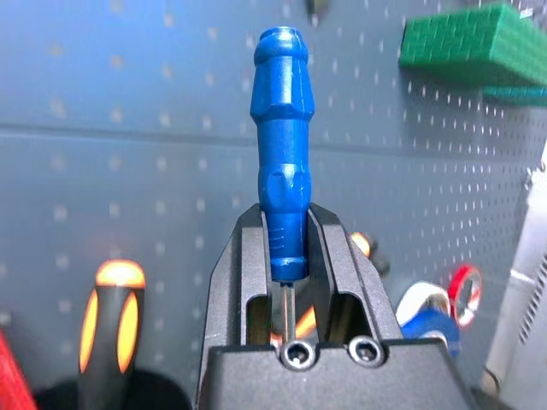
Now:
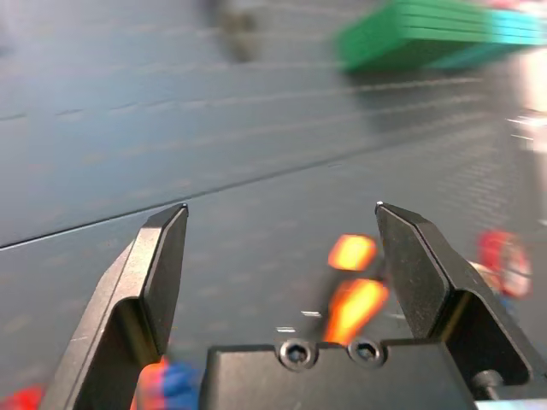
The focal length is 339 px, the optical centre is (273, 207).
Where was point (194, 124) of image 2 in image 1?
[237, 64]
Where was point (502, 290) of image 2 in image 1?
[453, 320]
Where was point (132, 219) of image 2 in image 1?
[143, 147]
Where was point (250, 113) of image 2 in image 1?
hidden
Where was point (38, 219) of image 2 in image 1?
[42, 113]
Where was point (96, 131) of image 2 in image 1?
[132, 35]
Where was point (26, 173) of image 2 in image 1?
[41, 55]
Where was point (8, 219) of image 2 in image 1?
[8, 102]
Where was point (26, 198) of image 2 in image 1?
[34, 84]
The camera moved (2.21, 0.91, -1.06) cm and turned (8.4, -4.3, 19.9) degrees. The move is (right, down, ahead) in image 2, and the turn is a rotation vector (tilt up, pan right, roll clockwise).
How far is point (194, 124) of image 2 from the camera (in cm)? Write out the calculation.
In image 1: (237, 64)
Lens distortion: small
Without the rotation = (237, 64) rotated by (-8.4, 4.3, -19.9) degrees = (228, 135)
Disparity in x = 228 - 194 = 34 px
Pixels from centre = 228 - 273 = -45 px
Depth = (focal length · move right - pixels from centre · move ahead) / disparity = (339 · 2.21 - (-45) · (-1.06)) / 34 = (749.19 - 47.7) / 34 = 701.49 / 34 = 20.6 cm
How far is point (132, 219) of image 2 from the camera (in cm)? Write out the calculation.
In image 1: (143, 147)
Lens distortion: small
Without the rotation = (143, 147) rotated by (-8.4, 4.3, -19.9) degrees = (168, 239)
Disparity in x = 168 - 132 = 36 px
Pixels from centre = 168 - 273 = -105 px
Depth = (focal length · move right - pixels from centre · move ahead) / disparity = (339 · 2.21 - (-105) · (-1.06)) / 36 = (749.19 - 111.3) / 36 = 637.89 / 36 = 17.7 cm
